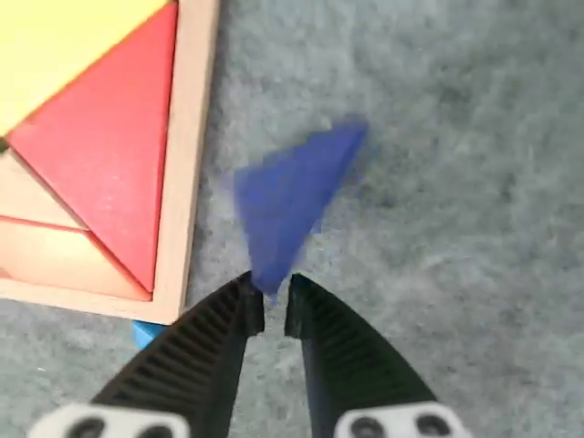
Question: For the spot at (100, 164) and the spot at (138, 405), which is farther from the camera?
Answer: the spot at (100, 164)

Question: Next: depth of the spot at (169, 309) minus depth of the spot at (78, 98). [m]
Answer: 0.03 meters

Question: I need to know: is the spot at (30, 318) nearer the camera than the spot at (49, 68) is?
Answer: no

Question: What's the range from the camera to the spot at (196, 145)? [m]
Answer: 0.13 meters

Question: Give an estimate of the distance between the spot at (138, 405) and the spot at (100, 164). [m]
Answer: 0.08 meters

